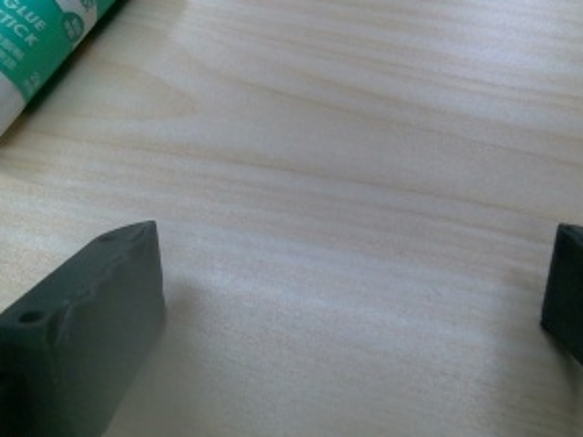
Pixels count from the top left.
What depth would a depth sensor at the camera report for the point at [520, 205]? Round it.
4 inches.
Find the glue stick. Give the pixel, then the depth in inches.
[11, 38], 5 inches
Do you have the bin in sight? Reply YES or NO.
NO.
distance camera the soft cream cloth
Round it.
I can't find the soft cream cloth in this picture.
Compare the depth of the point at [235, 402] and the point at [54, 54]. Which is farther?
The point at [54, 54].
